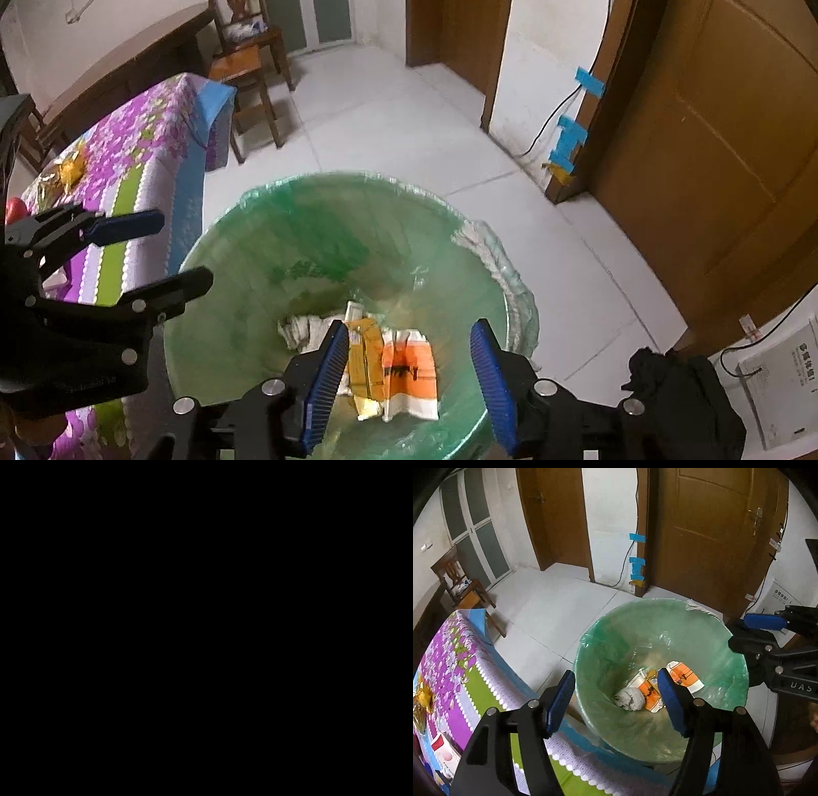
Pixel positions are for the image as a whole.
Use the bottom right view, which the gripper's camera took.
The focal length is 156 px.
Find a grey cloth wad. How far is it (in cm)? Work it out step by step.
Pixel: (630, 699)
Edges: (613, 698), (645, 698)
Span in pixels = 645 - 613 = 32 px
Physical span ~ 5.9 cm
Distance from the camera = focal length * physical span / span in pixels = 156 * 5.9 / 32 = 28.8 cm
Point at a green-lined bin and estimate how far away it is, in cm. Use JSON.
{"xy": [712, 629], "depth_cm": 22.9}
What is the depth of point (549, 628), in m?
1.172
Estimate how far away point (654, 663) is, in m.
0.311
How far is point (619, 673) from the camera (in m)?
0.318
